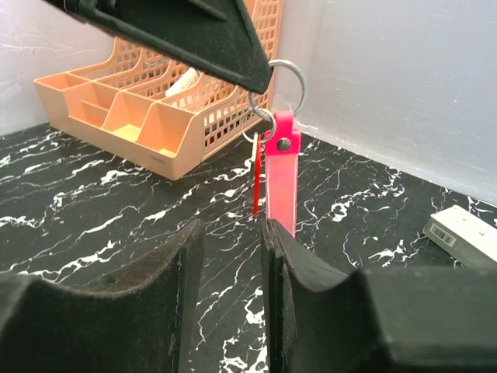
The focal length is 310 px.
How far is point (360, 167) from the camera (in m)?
0.536
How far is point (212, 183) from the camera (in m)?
0.475
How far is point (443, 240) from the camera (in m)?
0.384
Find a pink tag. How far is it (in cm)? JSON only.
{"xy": [283, 147], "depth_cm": 16.1}
